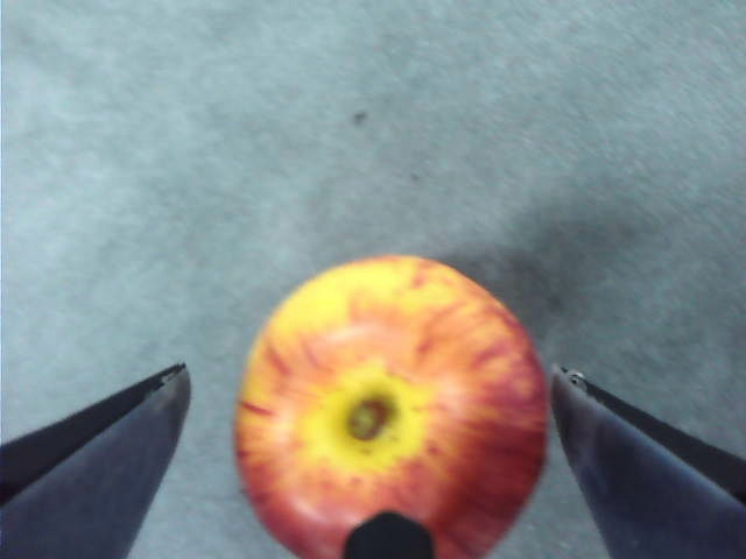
Question: depth of the apple @ (391, 397)
Answer: 9.8cm

